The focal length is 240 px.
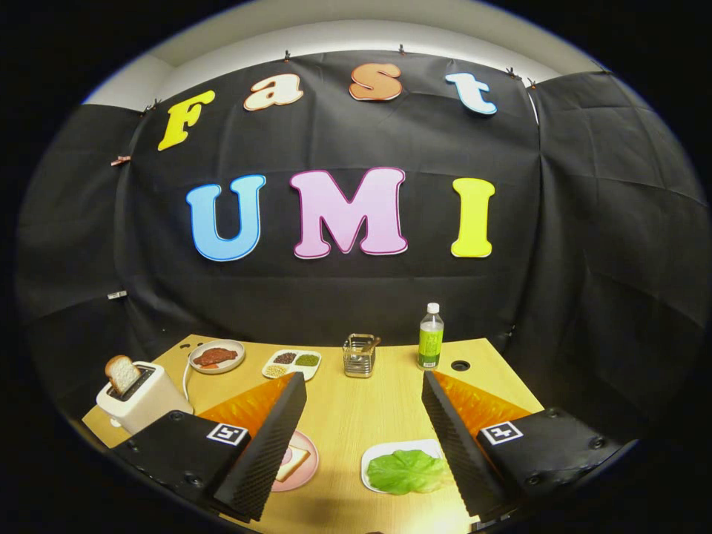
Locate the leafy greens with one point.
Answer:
(408, 472)

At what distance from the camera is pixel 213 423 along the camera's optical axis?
6.5 centimetres

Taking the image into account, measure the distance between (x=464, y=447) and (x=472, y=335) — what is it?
0.932 meters

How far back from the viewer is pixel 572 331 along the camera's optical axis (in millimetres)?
622

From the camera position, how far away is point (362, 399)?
500 millimetres

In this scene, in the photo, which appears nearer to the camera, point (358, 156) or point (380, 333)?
point (358, 156)

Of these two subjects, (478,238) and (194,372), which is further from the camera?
(478,238)

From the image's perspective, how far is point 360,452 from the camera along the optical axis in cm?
32.4

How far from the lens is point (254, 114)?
0.690 metres

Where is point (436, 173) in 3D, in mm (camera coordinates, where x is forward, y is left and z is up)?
(734, -266, 363)

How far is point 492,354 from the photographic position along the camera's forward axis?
2.017 ft

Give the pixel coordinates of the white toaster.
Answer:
(140, 397)

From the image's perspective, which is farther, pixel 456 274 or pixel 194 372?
pixel 456 274

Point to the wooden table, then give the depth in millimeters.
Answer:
(348, 415), 442 millimeters

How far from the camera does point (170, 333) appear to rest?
2.845 ft

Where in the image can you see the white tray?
[380, 450]

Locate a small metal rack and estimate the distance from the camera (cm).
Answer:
(359, 355), 59.5 cm

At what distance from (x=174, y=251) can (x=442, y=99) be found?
1267 mm

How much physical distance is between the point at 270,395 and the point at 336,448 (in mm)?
393

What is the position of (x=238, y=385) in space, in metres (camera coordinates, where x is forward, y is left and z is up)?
(0.545, 0.335, -0.371)

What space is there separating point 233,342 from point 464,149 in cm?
114.7

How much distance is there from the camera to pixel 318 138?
0.710 m

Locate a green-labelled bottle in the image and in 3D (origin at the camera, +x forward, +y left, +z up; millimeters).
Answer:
(429, 336), at (567, -184, -199)
